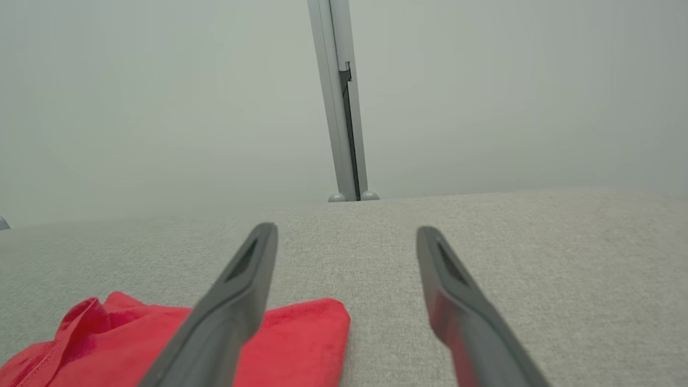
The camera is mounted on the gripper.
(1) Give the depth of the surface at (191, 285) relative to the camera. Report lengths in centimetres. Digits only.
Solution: 32.0
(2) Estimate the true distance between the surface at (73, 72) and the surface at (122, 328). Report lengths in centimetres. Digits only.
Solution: 73.3
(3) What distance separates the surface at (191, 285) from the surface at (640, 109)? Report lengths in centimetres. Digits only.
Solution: 74.5
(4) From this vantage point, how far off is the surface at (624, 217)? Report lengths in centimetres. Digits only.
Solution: 34.2
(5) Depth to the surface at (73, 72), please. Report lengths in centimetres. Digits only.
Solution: 73.6
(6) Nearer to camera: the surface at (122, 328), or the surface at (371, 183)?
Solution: surface at (122, 328)
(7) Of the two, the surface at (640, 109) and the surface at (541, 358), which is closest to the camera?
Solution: surface at (541, 358)
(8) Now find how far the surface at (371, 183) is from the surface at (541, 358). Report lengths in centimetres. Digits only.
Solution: 55.6
